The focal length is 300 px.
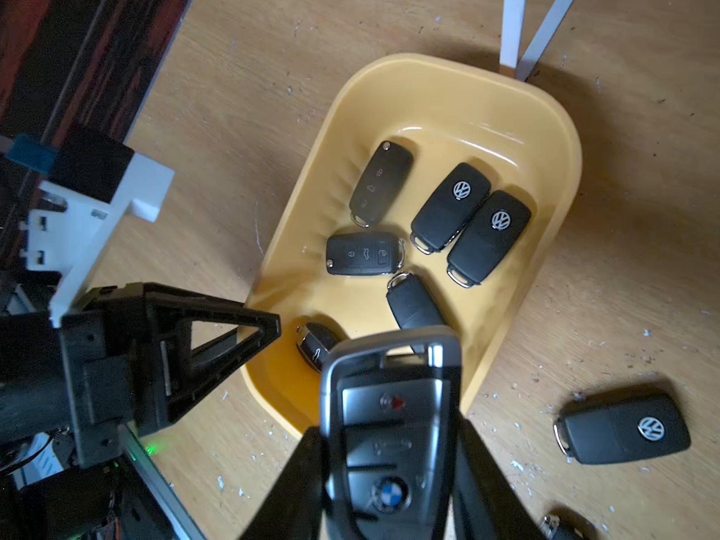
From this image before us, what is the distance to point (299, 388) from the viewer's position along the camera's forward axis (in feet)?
0.797

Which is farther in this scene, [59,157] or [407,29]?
[407,29]

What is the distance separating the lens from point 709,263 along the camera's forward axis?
0.176 metres

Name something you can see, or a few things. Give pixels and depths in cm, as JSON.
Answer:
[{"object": "car key", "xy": [390, 411], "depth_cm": 7.6}]

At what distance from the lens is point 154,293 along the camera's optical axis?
0.172 metres

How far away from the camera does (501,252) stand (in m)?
0.207

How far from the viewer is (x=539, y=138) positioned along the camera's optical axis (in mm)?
186

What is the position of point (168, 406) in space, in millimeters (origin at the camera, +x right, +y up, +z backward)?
(-102, -68, -169)

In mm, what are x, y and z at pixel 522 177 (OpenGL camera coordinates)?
(124, 66, -221)

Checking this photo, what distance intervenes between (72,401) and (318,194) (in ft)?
0.568

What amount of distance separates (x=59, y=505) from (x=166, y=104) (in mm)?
417

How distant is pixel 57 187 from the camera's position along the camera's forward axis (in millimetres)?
158

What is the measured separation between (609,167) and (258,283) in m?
0.263

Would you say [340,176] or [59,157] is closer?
[59,157]

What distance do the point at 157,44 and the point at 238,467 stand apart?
535mm

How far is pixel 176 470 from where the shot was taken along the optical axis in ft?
1.099

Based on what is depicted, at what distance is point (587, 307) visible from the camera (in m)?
0.200

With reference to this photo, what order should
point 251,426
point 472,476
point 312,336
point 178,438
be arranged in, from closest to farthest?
point 472,476 → point 312,336 → point 251,426 → point 178,438
